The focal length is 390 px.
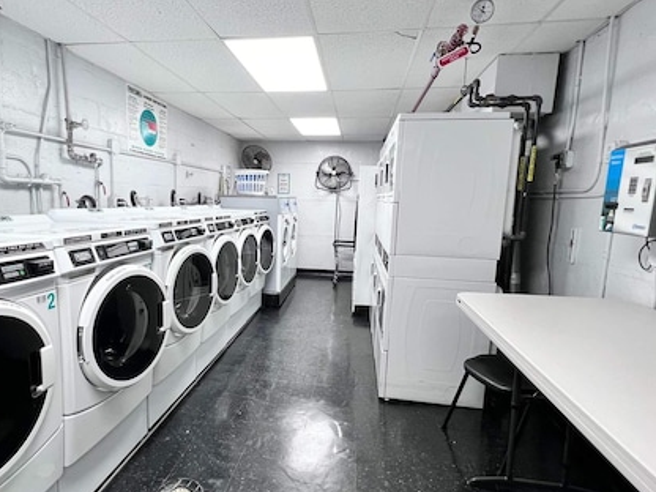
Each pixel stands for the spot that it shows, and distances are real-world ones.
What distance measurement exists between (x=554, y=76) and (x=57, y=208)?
11.6 ft

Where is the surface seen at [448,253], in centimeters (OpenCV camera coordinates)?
(72, 5, 249)

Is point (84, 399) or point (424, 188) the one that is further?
point (424, 188)

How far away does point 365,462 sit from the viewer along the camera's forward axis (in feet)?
6.42

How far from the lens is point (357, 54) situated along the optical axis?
2.85 metres

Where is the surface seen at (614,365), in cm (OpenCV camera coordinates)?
(82, 35, 124)

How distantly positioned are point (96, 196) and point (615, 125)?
3522 millimetres

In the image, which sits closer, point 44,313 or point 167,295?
point 44,313

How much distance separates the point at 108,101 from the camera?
306 centimetres

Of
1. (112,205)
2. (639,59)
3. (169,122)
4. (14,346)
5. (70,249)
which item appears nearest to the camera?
(14,346)

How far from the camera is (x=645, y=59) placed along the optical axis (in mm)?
2242

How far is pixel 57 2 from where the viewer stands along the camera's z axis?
197cm

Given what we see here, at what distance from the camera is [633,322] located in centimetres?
175

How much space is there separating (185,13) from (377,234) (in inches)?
93.4

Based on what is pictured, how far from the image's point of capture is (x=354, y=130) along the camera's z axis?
571 cm

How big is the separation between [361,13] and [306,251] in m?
4.83

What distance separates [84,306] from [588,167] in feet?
9.66

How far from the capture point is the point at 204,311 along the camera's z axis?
2.39 metres

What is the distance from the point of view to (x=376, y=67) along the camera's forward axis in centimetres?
311

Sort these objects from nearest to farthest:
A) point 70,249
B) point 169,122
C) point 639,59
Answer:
point 70,249
point 639,59
point 169,122

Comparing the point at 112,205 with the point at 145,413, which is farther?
the point at 112,205

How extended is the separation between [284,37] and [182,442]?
2.53 m

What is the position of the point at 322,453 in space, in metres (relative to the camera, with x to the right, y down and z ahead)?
(-0.04, 1.09, 1.99)
